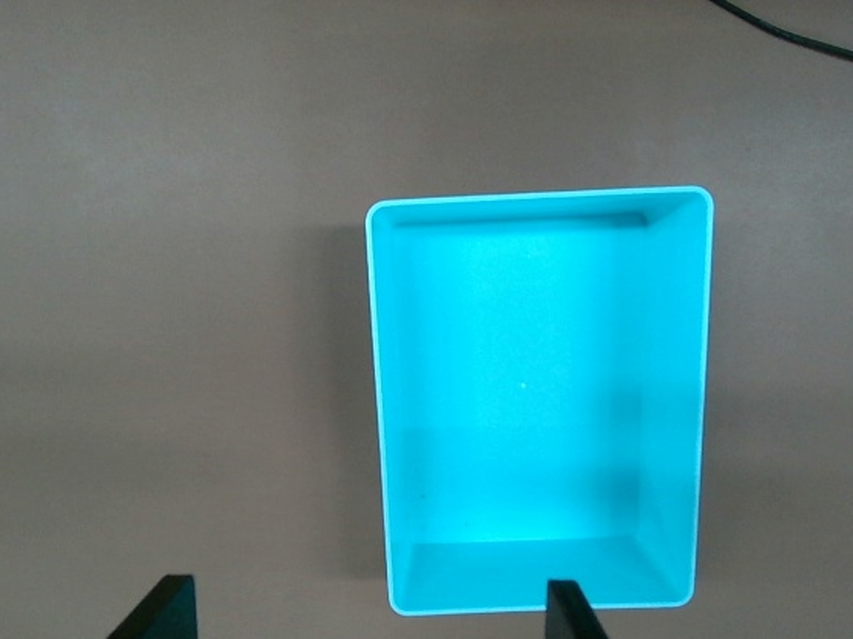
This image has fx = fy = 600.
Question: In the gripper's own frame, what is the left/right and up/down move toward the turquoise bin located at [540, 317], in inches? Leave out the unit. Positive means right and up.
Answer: (4.9, 2.6)

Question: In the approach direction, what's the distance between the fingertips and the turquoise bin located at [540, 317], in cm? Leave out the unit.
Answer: 37.5

